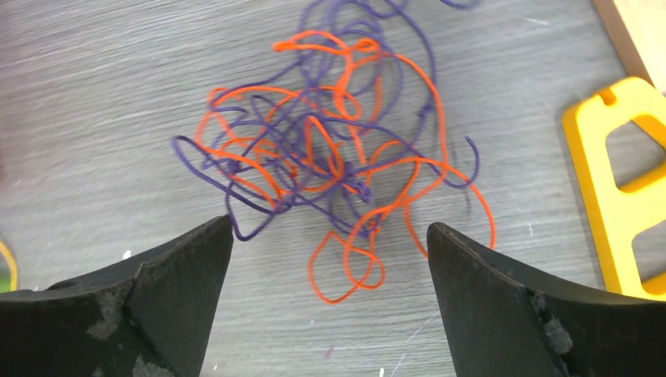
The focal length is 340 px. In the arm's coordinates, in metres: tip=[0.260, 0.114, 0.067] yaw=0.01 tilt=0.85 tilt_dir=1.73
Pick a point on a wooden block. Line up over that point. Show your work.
Wooden block: at (632, 17)
Where the gripper would land: (345, 212)
Error right in the image ≈ 0.144 m
Error up in the image ≈ 0.103 m
Image right, in the arm's axes = (cos(yaw), sin(yaw)) = (cos(0.01), sin(0.01)) = (1.000, 0.010)
Image up, in the arm's axes = (-sin(yaw), cos(yaw)) = (-0.010, 1.000)
Move = error right · image right + error up · image up = 0.144 · (1.000, 0.010) + 0.103 · (-0.010, 1.000) = (0.143, 0.104) m
Goal = tip + move = (0.260, 0.114) + (0.143, 0.104) = (0.403, 0.218) m
Length of the move = √(0.143² + 0.104²) = 0.177 m
Lined up before moving (within 0.02 m)? 0.177 ≥ 0.02, so no
